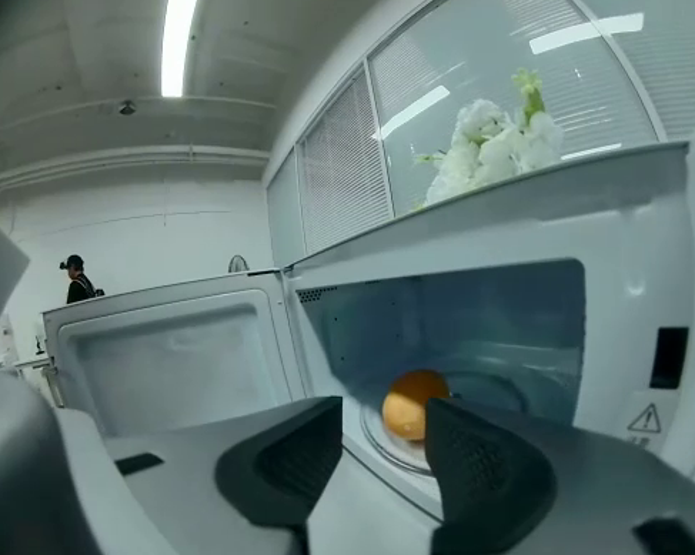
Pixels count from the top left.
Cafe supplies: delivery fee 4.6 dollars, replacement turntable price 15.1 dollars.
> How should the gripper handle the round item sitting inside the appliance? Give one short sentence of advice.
Grip it gently around its sides so it doesn't get squashed or roll away.
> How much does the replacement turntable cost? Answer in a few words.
15.1 dollars
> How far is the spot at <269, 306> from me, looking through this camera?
27.2 cm
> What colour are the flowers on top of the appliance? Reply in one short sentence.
The flowers are white.
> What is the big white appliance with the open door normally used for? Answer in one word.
Heating
